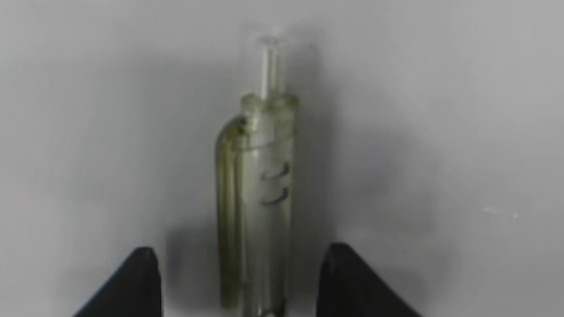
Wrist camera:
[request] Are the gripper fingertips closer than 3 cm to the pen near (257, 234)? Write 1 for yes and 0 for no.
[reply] 1
